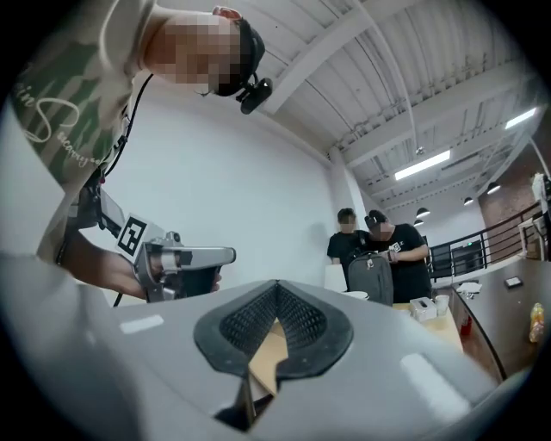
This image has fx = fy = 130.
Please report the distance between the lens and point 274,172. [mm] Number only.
1175

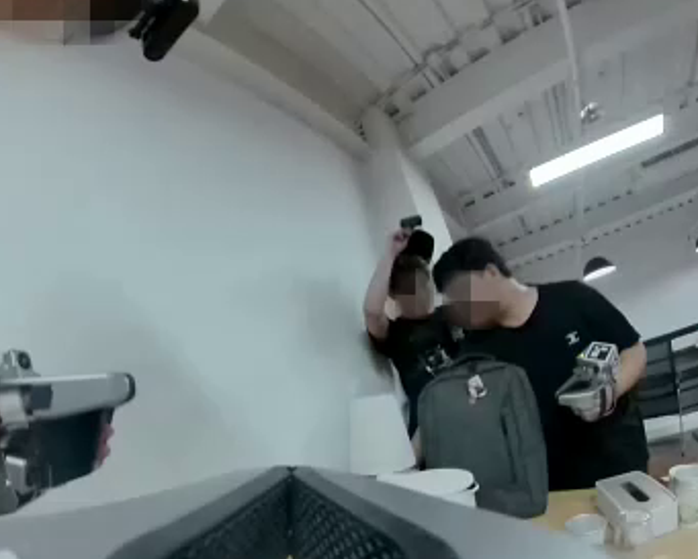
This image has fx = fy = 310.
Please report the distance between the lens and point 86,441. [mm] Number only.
175

